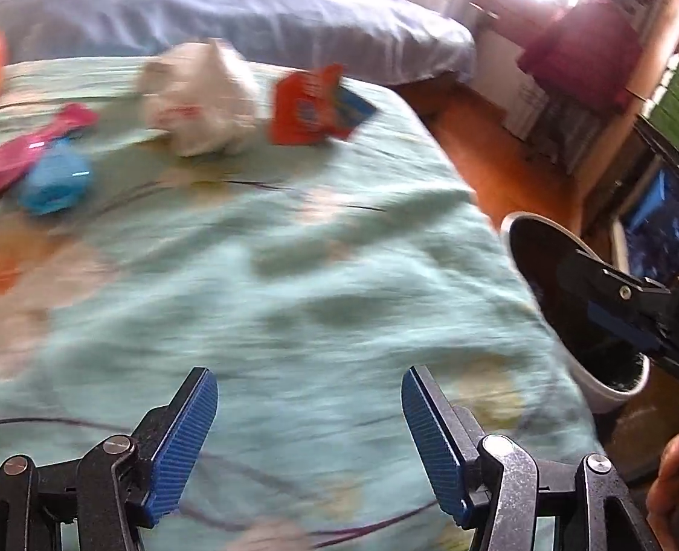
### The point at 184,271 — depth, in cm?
15.4 cm

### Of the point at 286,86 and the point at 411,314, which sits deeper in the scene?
The point at 286,86

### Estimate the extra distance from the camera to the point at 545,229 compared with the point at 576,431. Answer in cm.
19.0 cm

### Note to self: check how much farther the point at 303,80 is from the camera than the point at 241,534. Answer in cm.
14.4 cm

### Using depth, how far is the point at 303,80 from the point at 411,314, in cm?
17.8 cm

